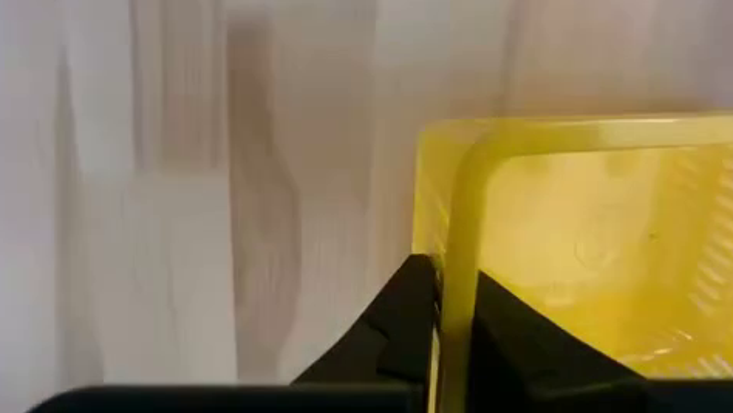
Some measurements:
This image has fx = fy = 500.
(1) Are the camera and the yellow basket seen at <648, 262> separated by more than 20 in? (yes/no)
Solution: no
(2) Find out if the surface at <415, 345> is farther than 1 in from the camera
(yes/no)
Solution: yes
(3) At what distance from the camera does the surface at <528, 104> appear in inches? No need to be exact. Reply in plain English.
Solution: It's roughly 6 in from the lens.
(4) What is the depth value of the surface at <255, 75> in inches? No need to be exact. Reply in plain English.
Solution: 6 in.
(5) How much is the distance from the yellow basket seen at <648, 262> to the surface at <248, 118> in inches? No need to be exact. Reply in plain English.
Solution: Estimated: 6 in.
